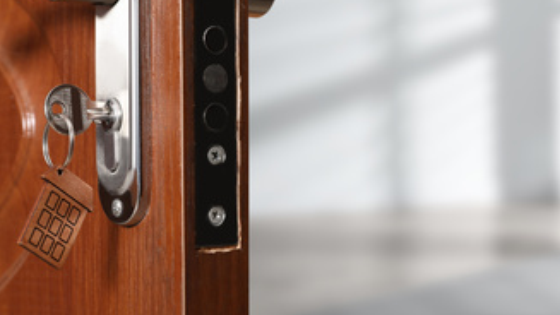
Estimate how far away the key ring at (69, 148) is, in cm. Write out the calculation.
Edge pixels: (63, 114), (57, 174)
Actual size ~ 3.1 cm
Size in the image = sqrt((63 - 57)**2 + (174 - 114)**2) = 60 px
Focal length ~ 900 px
Depth = focal length * actual size / size in the image = 900 * 3.1 / 60 = 46.5 cm
